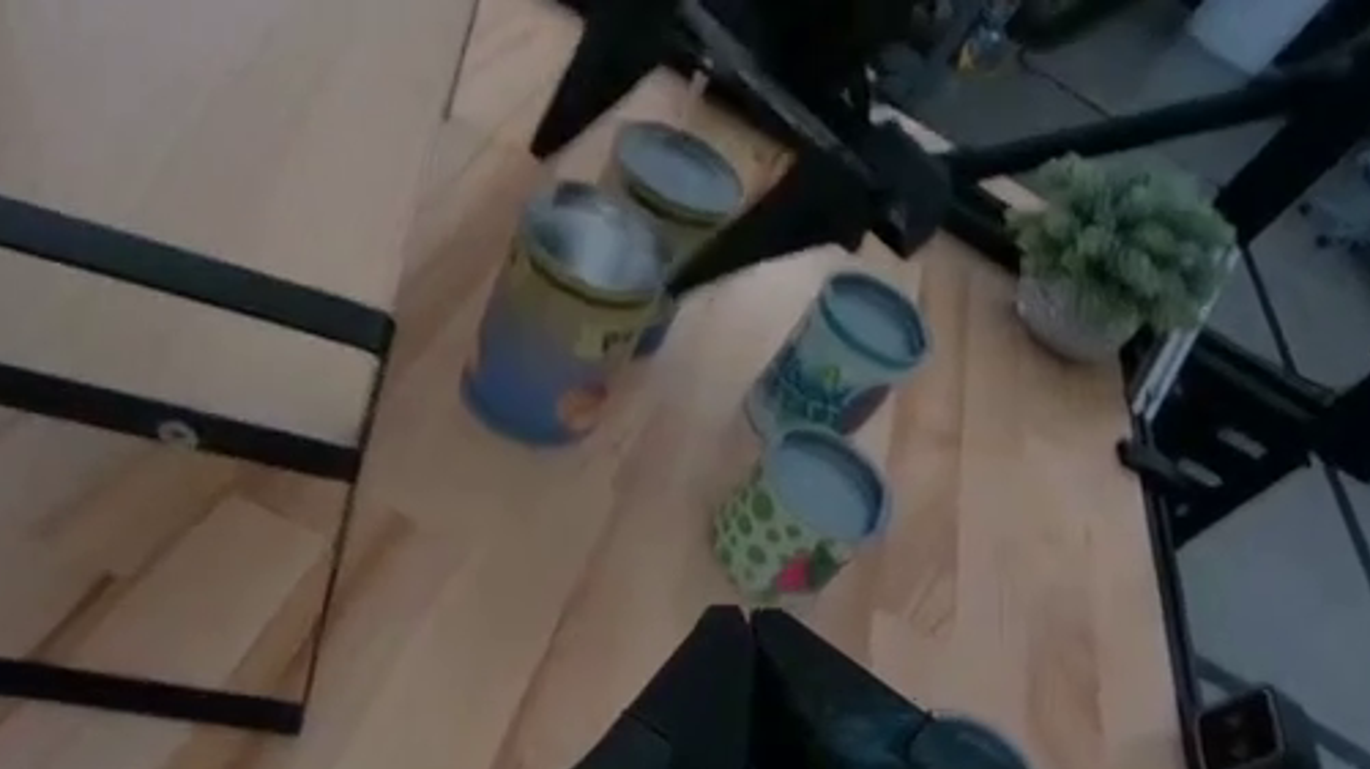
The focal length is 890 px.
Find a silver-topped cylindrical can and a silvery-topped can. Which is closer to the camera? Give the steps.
Silver-topped cylindrical can: pixel (583, 272), depth ≈ 34.5 cm
Silvery-topped can: pixel (851, 351), depth ≈ 43.0 cm
Comparison: 34.5 < 43.0
Closer: silver-topped cylindrical can
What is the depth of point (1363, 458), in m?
0.787
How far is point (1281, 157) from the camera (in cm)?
72.0
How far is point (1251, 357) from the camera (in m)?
0.799
